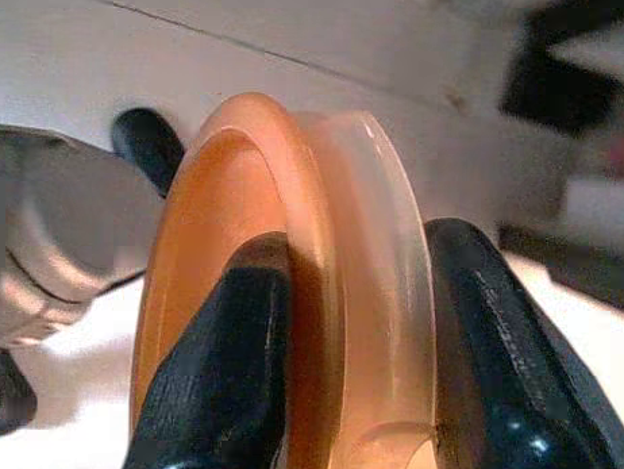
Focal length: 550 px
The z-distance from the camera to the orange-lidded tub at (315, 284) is 3.2 in.
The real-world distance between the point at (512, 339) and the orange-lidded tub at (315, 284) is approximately 1.2 in.
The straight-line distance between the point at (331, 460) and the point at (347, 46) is 23.8 in.
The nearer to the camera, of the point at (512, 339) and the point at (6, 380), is the point at (512, 339).
